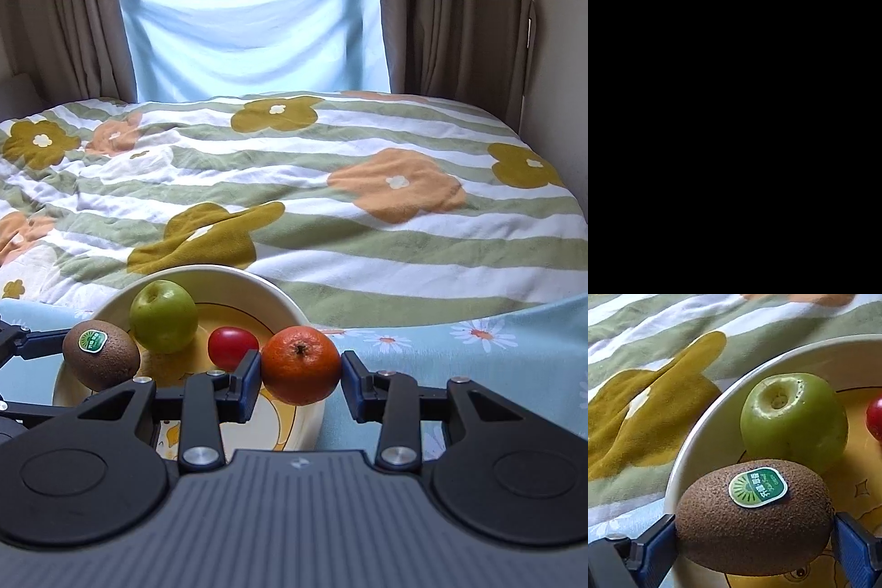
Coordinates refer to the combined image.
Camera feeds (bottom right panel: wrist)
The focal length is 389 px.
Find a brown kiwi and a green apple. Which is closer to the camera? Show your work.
Brown kiwi: pixel (755, 518), depth ≈ 12.9 cm
Green apple: pixel (794, 422), depth ≈ 17.1 cm
Comparison: 12.9 < 17.1
Closer to the camera: brown kiwi
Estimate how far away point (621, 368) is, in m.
0.620
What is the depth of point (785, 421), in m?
0.172
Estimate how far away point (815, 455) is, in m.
0.175
